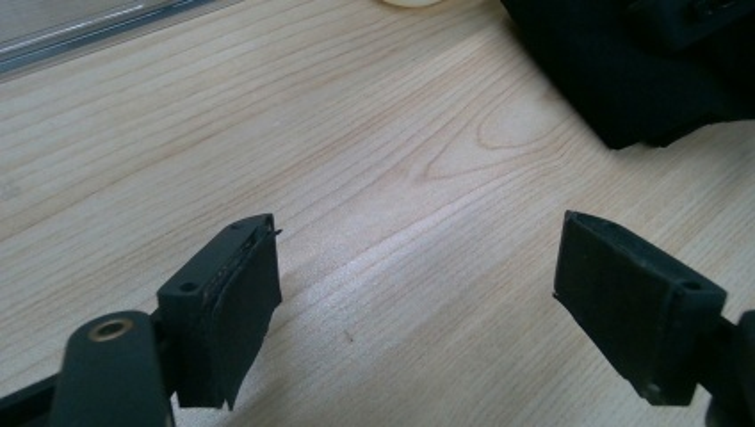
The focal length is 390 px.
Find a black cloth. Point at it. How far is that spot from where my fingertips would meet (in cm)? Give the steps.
Where the fingertips would meet: at (410, 239), depth ≈ 11.4 cm
Black cloth: at (645, 93), depth ≈ 15.2 cm
Forward = object depth - fingertip depth = 15.2 - 11.4 = 3.8 cm
Right of the fingertips ≈ 9.7 cm
Down from the fingertips ≈ -5.5 cm
Distance = √(forward² + right² + down²) = √(3.8² + 9.7² + (-5.5)²) = 11.8 cm
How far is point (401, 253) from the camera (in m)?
0.13
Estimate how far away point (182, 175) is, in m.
0.13
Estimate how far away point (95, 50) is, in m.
0.15
